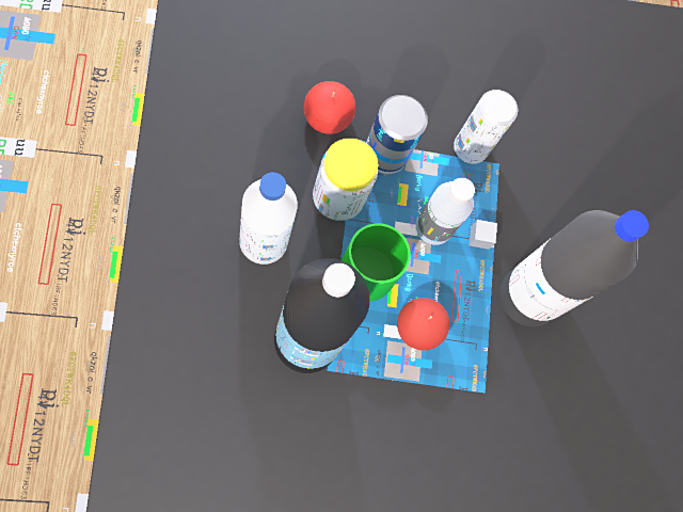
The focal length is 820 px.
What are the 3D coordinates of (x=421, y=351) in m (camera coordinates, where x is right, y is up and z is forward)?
(0.108, -0.129, 1.116)

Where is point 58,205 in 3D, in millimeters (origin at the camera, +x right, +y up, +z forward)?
(-663, 119, 1927)

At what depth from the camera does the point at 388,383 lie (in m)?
1.098

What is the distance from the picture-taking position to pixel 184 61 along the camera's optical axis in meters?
1.194

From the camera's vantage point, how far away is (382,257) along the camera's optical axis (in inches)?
45.01

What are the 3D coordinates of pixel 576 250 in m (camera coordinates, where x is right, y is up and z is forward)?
(0.264, 0.007, 0.924)

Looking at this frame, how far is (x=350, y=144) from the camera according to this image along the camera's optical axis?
1.056 m

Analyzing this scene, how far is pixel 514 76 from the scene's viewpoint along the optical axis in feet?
4.155

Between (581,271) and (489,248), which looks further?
(489,248)

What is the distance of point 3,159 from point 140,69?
0.395 m

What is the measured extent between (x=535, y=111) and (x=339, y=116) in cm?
31.9

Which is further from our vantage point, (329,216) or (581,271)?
(329,216)

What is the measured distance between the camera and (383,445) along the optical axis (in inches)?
42.23

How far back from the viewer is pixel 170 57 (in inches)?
46.97

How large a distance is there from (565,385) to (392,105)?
1.475 feet

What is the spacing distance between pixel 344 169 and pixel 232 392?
0.321m

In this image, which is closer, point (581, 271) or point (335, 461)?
point (581, 271)

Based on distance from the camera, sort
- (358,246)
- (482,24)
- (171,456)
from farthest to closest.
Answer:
(482,24), (358,246), (171,456)

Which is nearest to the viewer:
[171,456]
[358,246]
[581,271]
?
[581,271]

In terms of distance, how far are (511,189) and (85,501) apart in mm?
1140

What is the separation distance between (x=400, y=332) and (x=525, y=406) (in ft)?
0.668

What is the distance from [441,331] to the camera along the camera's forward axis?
1.067 meters

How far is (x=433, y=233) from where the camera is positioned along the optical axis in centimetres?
112.4
